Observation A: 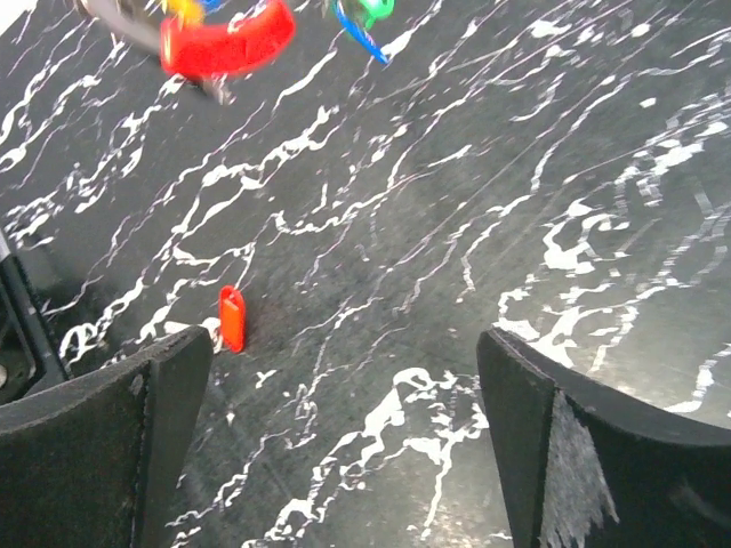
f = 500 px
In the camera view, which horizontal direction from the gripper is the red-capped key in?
Left
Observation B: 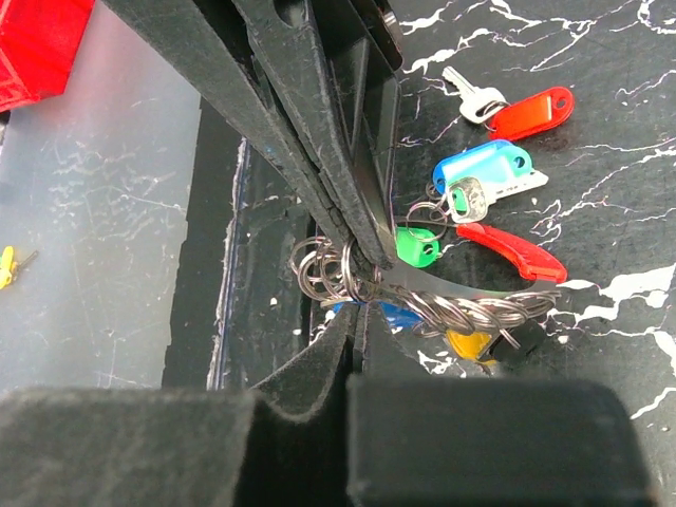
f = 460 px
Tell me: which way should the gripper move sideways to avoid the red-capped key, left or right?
Left
